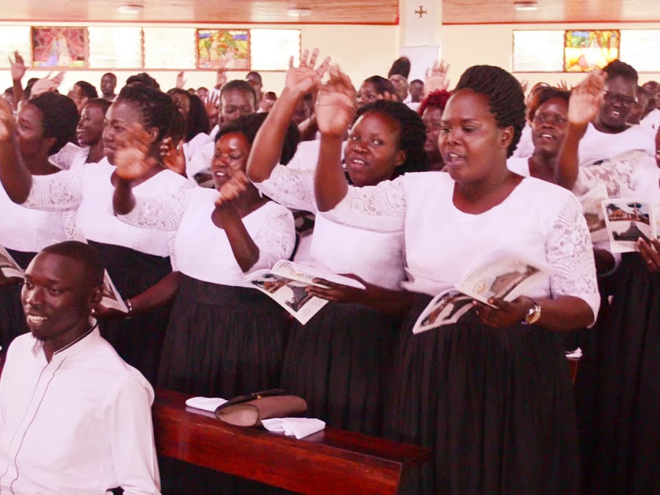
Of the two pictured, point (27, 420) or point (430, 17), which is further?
point (430, 17)

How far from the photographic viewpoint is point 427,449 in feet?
8.54

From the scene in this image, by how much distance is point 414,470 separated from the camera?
2626 mm

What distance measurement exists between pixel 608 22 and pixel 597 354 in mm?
13818

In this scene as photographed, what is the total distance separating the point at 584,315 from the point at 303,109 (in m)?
4.25

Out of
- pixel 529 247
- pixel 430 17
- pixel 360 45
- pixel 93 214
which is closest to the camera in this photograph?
pixel 529 247

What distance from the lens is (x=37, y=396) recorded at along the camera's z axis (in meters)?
2.70

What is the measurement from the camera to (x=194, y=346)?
11.9ft

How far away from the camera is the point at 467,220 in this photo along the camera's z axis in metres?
2.66

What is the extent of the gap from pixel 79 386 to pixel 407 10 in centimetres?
1046

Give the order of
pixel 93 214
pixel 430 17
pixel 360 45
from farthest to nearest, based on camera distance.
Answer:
pixel 360 45 → pixel 430 17 → pixel 93 214

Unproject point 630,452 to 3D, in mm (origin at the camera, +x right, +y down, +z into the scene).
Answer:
(1209, 825, 3695)

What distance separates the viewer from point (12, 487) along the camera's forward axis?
106 inches

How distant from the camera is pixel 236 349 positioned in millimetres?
3571

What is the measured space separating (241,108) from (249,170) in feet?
10.7

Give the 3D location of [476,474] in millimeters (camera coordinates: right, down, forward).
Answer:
(418, 645, 2622)

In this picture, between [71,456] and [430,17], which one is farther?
[430,17]

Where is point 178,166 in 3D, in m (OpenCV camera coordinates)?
(-0.70, -0.37, 4.27)

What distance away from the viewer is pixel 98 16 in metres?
16.4

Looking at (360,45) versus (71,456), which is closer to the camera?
(71,456)

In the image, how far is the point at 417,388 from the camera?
271cm

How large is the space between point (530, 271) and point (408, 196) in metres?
0.65

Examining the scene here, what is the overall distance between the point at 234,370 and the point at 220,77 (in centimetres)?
634
